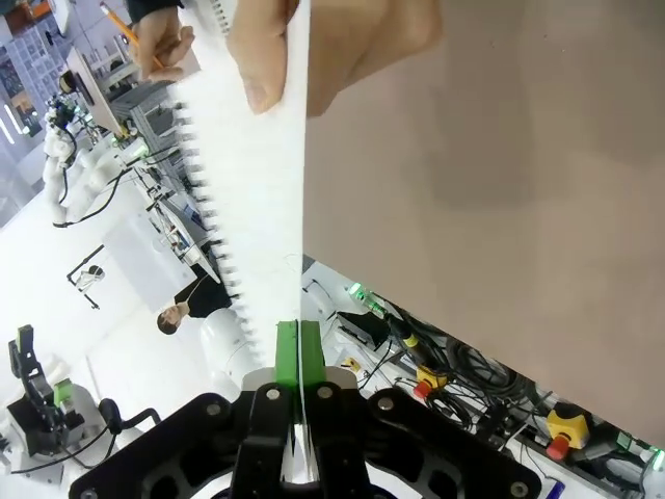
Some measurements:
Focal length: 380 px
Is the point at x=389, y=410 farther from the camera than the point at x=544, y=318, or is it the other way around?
the point at x=544, y=318
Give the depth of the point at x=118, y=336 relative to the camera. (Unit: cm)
approx. 237.1 cm
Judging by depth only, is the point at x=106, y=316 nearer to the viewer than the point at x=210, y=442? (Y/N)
N
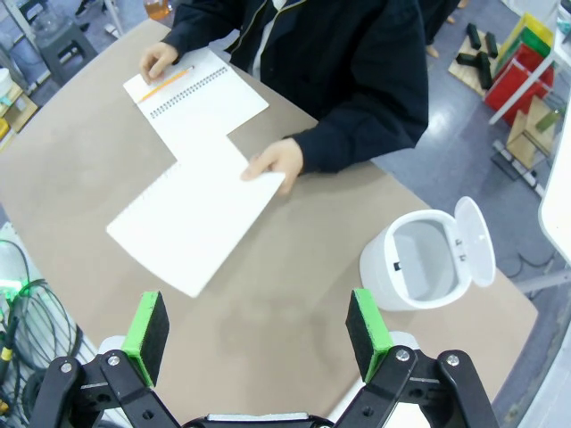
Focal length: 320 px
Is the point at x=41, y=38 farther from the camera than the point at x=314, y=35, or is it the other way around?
the point at x=41, y=38
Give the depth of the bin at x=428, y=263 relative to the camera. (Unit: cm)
approx. 51.3 cm
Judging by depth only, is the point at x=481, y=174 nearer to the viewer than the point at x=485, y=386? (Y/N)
N
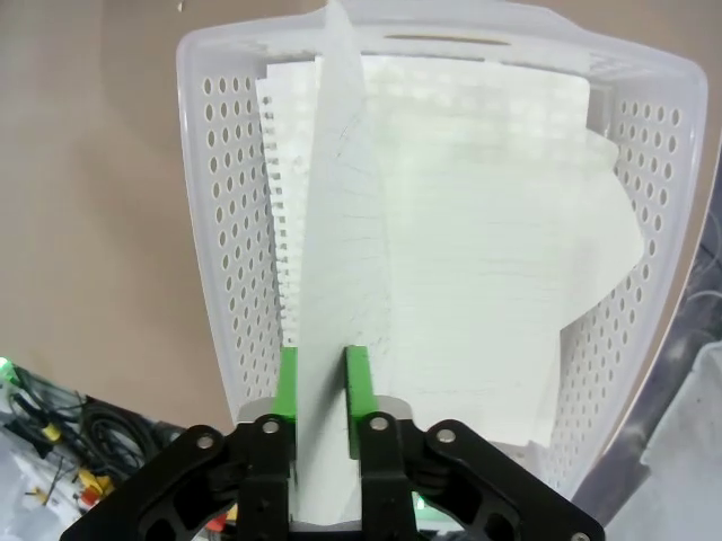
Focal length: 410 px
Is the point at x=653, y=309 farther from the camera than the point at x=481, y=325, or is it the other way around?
the point at x=481, y=325
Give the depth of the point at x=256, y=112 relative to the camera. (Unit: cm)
approx. 19.8 cm
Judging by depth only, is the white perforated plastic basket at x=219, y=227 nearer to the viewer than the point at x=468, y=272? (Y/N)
Y
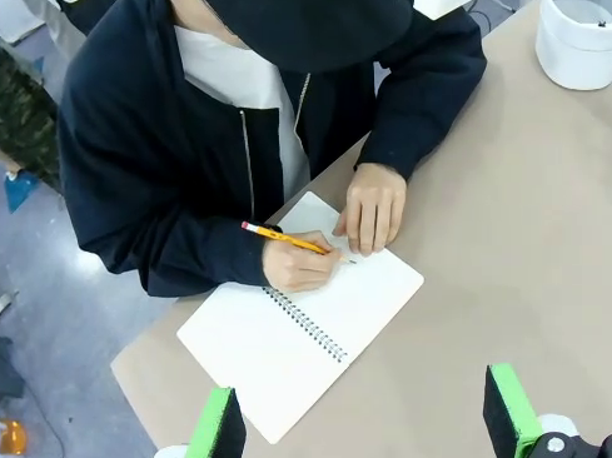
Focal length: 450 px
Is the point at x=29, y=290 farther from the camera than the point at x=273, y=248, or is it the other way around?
the point at x=29, y=290
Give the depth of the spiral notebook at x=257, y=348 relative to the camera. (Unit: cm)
approx. 56.7 cm
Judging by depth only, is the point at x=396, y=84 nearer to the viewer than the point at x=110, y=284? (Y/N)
Y
